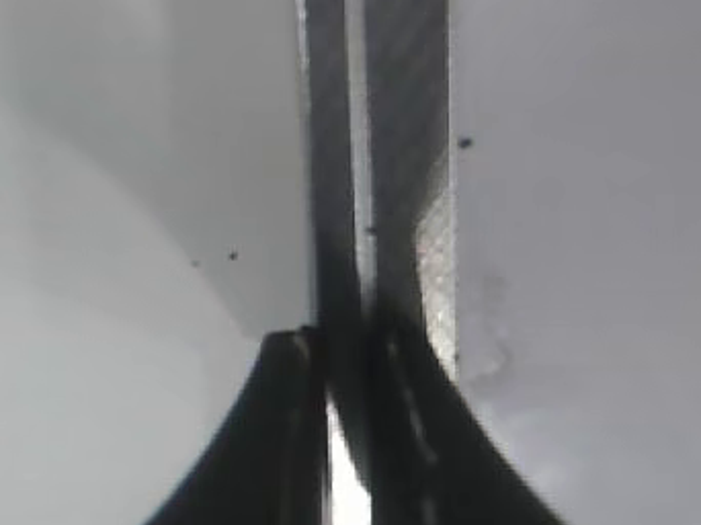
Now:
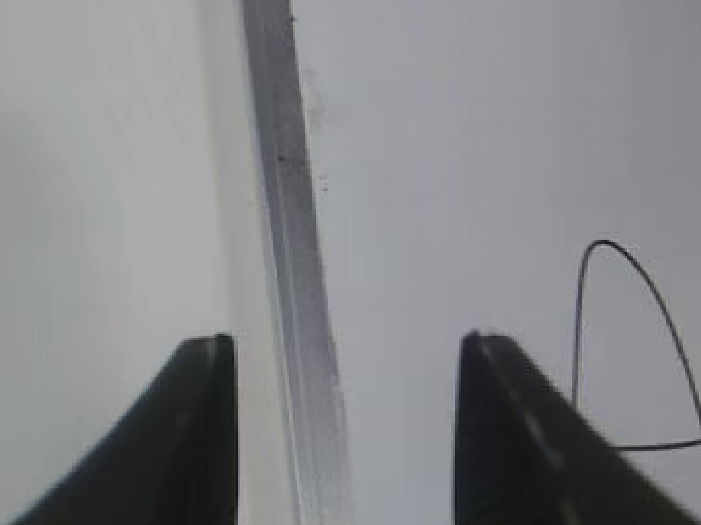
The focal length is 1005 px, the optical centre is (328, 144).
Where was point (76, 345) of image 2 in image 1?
out of view
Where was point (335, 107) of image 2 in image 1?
[543, 318]
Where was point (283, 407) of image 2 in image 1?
out of view
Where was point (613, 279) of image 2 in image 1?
out of view
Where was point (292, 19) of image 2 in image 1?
[450, 86]
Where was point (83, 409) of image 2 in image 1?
out of view
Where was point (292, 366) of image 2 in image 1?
out of view
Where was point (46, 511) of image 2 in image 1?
on the gripper
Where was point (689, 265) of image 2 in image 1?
out of view
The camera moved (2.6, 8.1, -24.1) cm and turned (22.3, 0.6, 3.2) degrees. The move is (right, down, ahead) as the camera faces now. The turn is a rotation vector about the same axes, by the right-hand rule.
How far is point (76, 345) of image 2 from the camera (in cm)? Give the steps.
Match in image 1: out of view, so can't triangulate
Estimated depth ≈ 34.6 cm
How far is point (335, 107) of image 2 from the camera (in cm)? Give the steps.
Match in image 1: (543, 318)
Lens distortion: small
Without the rotation = (543, 318) rotated by (-22.3, -0.6, -3.2) degrees = (588, 758)
Parallax in y = 758 − 107 = 651 px
Pixels from centre = 758 − 144 = 614 px
Depth = (focal length × move down − pixels from centre × move ahead) / parallax = (1005 × 8.1 − 614 × (-24.1)) / 651 = (8140.5 − (-14797.4)) / 651 = 22937.9 / 651 = 35.2 cm
